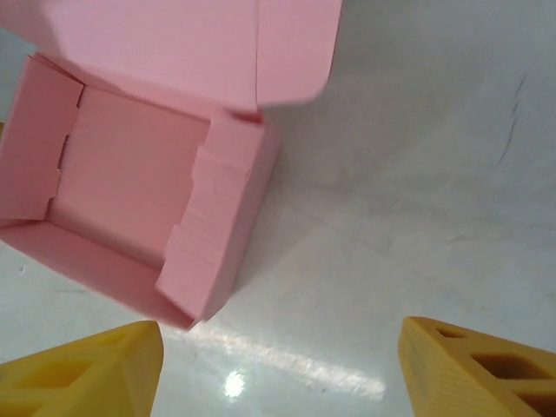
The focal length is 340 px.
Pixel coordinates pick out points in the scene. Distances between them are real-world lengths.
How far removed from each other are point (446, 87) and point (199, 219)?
0.481 feet

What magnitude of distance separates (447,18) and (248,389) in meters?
0.237

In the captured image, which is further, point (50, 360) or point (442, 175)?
point (442, 175)

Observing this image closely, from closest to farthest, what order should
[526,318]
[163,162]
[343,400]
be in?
[526,318] → [343,400] → [163,162]

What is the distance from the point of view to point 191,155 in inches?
8.44

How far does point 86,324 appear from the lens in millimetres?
234

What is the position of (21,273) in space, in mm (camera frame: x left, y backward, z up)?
(186, -249, -47)

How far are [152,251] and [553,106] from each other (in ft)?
0.774

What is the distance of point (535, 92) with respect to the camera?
0.169m

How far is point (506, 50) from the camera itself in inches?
6.76

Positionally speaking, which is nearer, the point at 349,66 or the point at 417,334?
the point at 417,334

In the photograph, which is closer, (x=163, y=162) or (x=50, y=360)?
(x=50, y=360)

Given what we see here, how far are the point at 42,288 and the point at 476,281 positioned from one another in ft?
0.923

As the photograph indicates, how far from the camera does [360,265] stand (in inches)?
7.46

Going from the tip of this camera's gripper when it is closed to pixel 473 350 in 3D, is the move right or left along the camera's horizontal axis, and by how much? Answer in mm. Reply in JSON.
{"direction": "right", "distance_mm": 40}

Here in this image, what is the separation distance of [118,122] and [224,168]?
0.107 metres

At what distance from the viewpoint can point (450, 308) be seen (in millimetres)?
178

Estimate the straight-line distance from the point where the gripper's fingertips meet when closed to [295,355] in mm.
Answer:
117

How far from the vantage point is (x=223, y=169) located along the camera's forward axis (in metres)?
0.168

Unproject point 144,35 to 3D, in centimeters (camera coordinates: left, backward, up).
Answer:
(6.0, -15.7, 8.1)

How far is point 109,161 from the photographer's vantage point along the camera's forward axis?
0.229 m

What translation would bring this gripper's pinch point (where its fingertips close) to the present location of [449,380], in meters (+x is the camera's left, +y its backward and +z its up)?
(-0.034, 0.025, 0.001)

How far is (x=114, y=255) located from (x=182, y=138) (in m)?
0.087

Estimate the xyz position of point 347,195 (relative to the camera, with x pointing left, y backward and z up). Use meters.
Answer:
(-0.041, -0.191, 0.008)

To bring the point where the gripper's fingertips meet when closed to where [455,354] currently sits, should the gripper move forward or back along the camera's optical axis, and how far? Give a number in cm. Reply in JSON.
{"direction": "back", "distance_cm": 2.4}

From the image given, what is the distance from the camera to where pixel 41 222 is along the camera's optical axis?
0.745ft

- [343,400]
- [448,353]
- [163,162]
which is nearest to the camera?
[448,353]
